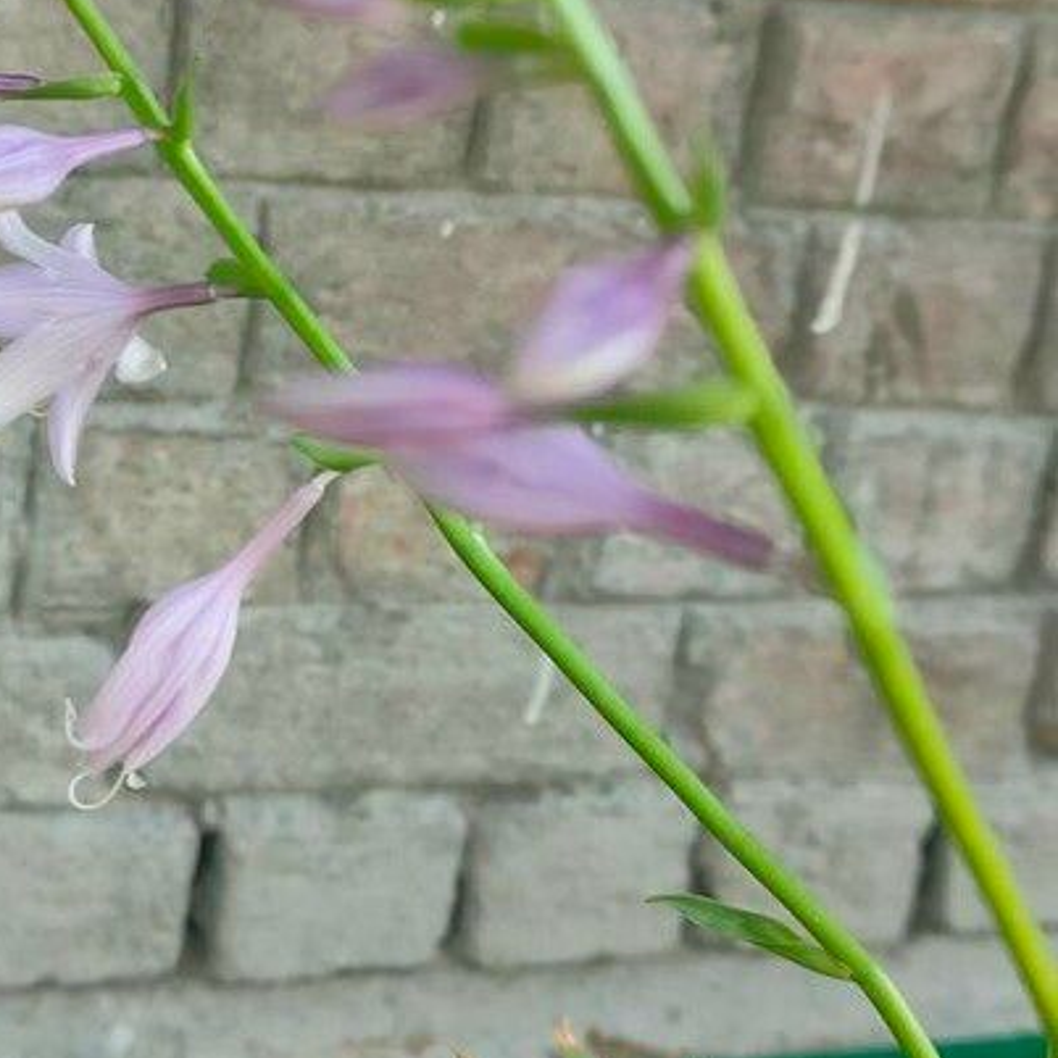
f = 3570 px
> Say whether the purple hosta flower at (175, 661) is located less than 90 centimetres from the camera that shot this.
Yes
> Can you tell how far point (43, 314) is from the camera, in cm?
~48.3 centimetres
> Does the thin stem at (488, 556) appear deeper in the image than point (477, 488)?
Yes
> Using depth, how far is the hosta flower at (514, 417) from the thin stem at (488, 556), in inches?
~3.7 inches
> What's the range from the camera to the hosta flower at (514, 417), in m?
~0.356 metres
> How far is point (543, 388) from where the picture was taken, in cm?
~35.2 centimetres
